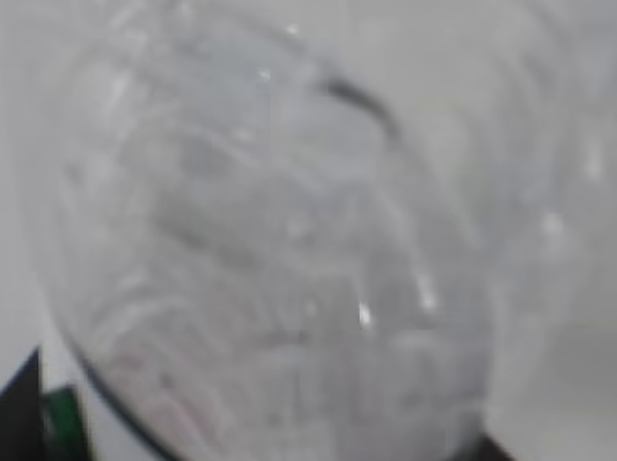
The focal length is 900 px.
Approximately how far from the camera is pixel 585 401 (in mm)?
275

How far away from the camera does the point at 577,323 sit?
269 millimetres

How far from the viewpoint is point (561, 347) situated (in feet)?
0.902

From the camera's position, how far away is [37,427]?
0.094 metres

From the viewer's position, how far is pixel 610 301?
0.259 metres

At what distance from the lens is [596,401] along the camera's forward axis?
0.272 metres

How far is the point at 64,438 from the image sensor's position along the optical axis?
99 mm
